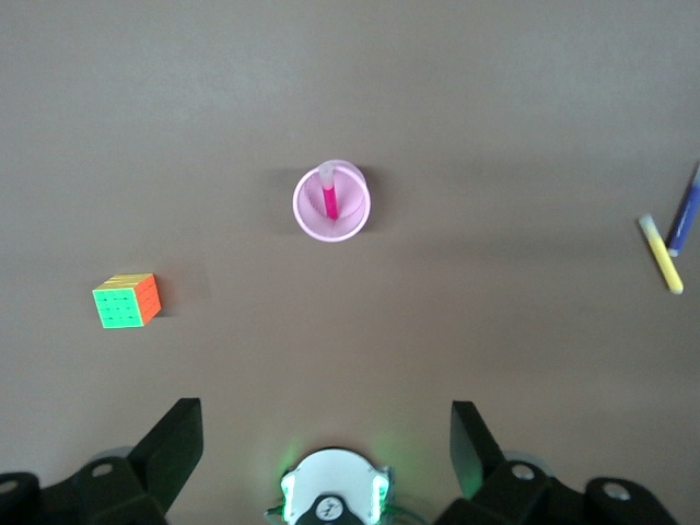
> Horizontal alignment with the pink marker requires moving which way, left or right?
Left, no doubt.
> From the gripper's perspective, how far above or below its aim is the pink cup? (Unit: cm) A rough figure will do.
Nudge it 13cm up.
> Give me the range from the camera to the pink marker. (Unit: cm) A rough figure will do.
It's about 47cm away.
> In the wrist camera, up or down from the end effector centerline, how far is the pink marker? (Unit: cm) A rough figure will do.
The pink marker is 14cm up.
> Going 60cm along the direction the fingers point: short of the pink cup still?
No
